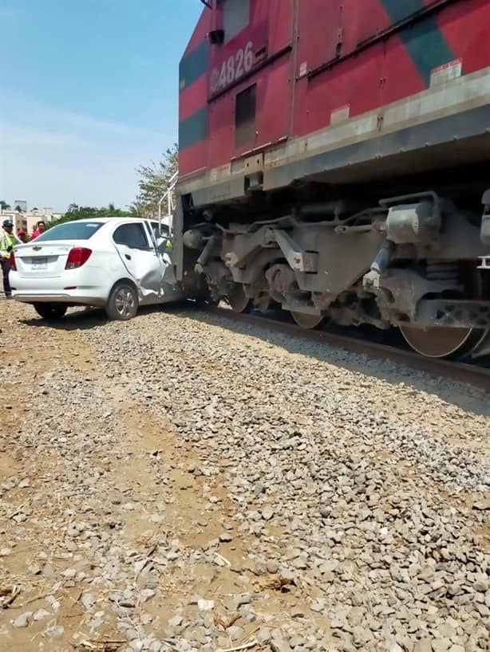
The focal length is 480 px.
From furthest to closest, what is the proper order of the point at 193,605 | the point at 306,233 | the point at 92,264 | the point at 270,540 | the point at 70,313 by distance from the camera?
the point at 70,313 → the point at 92,264 → the point at 306,233 → the point at 270,540 → the point at 193,605

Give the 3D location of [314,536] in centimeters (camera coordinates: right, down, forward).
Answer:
(36, 109, 250)

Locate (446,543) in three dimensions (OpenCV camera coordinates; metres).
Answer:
(0.97, 1.05, 2.32)

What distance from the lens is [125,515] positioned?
272 cm

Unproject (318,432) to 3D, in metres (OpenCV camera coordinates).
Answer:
(0.51, 0.75, 3.39)

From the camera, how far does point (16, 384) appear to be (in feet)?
16.5

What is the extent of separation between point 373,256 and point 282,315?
3196 millimetres

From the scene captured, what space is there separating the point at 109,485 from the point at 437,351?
3.42 m

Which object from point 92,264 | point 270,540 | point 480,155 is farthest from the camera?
point 92,264

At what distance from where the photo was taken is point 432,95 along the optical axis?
3.88 meters

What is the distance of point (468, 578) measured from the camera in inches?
84.0

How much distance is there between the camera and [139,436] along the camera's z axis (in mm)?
3670

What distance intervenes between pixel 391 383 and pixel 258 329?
2.96m

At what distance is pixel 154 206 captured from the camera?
31656 millimetres

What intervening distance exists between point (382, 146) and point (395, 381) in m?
2.11

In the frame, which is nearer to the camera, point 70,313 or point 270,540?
point 270,540

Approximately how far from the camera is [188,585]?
2227 mm

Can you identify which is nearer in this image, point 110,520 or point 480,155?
point 110,520

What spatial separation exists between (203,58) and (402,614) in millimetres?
8474

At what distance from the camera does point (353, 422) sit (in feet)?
11.6

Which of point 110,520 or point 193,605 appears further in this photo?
point 110,520

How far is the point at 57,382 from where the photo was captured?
16.4 feet

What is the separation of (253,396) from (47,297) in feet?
16.6
